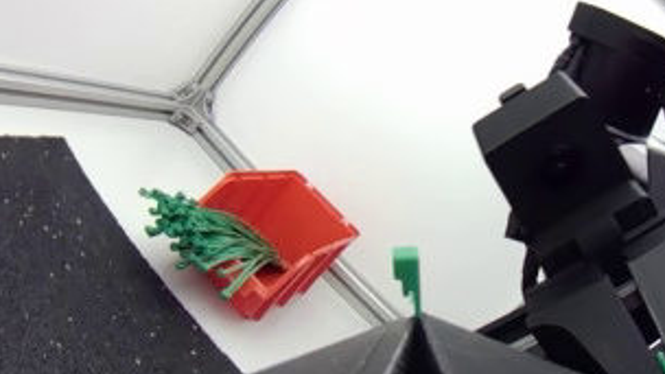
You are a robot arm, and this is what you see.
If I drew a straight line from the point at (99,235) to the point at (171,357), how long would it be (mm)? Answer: 163 mm
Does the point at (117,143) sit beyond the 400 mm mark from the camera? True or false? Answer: true
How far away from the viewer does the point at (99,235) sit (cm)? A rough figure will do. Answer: 51 cm
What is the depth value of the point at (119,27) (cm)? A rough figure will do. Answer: 69 cm
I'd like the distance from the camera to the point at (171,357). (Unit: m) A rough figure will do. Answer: 0.44 m
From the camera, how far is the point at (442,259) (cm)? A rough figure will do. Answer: 81 cm
